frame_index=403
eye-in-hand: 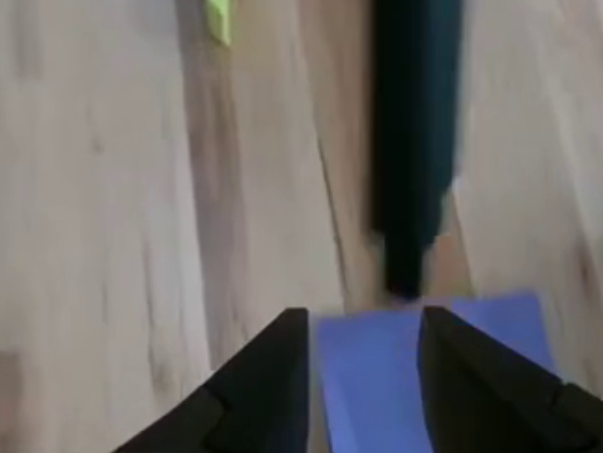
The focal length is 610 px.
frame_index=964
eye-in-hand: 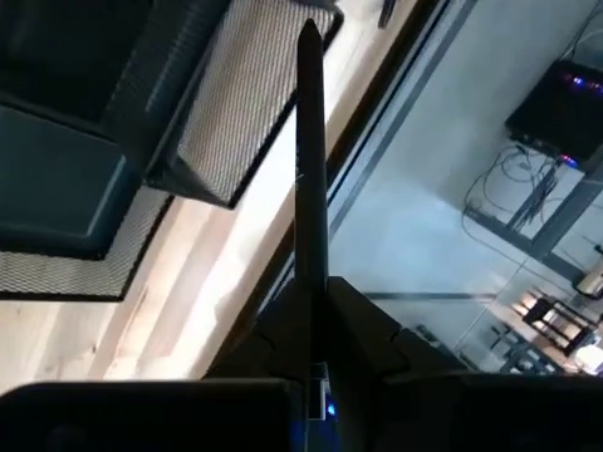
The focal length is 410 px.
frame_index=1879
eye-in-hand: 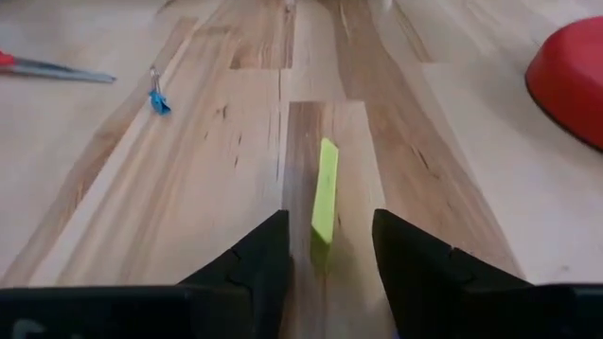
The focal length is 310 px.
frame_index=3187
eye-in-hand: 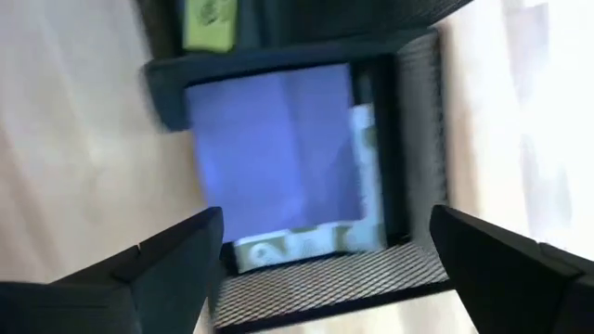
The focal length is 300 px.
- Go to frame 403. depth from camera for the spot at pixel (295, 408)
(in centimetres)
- 8.0 cm
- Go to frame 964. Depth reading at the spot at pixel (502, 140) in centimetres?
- 244.1 cm
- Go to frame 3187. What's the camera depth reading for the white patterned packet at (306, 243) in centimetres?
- 17.0 cm
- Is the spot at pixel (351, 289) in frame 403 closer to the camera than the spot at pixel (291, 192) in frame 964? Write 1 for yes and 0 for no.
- 1
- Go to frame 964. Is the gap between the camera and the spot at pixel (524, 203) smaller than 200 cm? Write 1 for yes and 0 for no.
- 0
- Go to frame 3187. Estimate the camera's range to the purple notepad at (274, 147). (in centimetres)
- 14.4 cm
